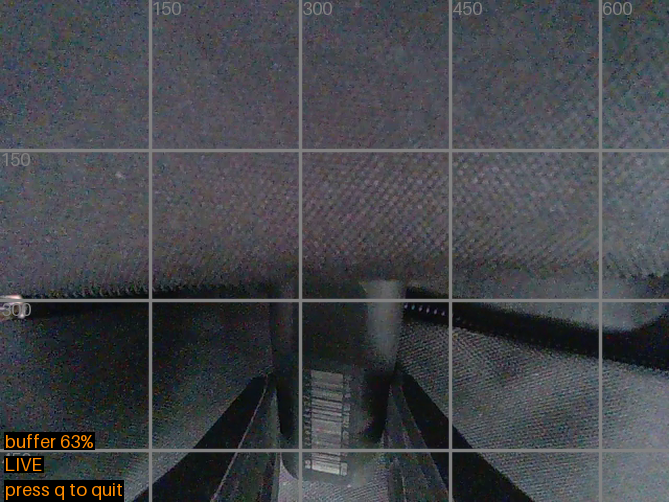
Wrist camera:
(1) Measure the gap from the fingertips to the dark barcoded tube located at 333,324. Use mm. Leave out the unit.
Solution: 31
